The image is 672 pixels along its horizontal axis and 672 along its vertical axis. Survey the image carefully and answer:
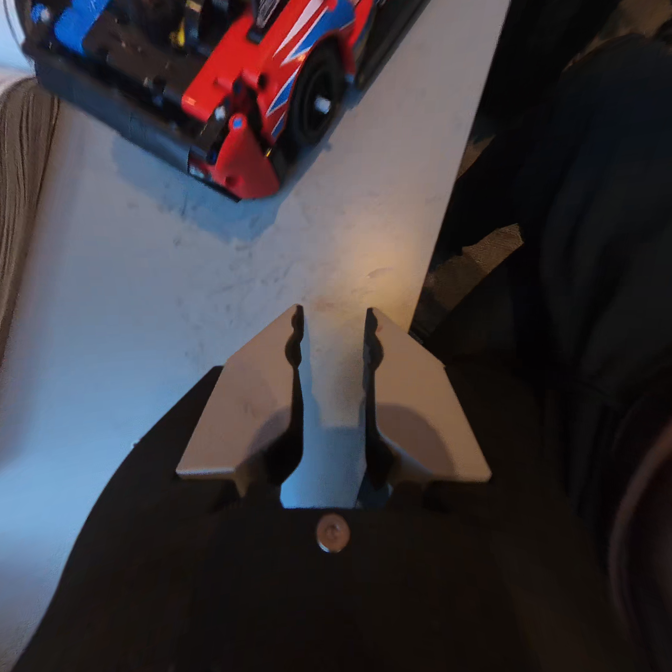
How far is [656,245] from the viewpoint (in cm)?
20.6

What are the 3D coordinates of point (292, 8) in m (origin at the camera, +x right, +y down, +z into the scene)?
(-0.019, -0.139, 0.120)

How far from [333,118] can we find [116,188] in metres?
0.142

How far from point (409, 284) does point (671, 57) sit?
0.299 m

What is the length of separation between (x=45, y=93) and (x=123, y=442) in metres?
0.222

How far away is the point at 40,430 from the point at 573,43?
1.051 metres

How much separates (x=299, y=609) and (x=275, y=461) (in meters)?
0.031

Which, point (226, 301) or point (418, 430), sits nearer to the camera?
point (418, 430)

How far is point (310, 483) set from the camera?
0.154 meters

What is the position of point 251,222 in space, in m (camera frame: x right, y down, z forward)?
(-0.050, -0.068, 0.169)

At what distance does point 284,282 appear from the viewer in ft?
0.539

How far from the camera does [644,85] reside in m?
0.222

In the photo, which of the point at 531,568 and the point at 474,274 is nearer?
the point at 531,568

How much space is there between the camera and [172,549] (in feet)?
0.156

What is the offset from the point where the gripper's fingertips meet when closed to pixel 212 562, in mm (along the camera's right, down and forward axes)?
(-20, 52, -106)

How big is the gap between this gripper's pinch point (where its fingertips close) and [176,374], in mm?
101

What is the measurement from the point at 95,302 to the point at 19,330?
52mm

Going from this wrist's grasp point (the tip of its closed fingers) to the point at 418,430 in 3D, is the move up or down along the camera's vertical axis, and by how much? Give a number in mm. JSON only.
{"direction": "down", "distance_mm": 39}

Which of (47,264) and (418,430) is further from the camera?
(47,264)

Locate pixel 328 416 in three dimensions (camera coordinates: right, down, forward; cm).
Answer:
(-0.4, 4.5, 15.6)

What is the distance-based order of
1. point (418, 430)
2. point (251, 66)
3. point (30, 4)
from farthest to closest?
point (30, 4) → point (251, 66) → point (418, 430)

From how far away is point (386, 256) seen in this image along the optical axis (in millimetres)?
161

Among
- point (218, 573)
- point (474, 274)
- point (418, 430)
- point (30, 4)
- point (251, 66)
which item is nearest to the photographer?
point (218, 573)

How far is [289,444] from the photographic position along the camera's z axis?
7.1cm

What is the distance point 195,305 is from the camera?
167mm

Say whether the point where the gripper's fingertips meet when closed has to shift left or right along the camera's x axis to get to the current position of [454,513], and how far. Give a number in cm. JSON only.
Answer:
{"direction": "right", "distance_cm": 2.4}

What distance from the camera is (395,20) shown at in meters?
0.157
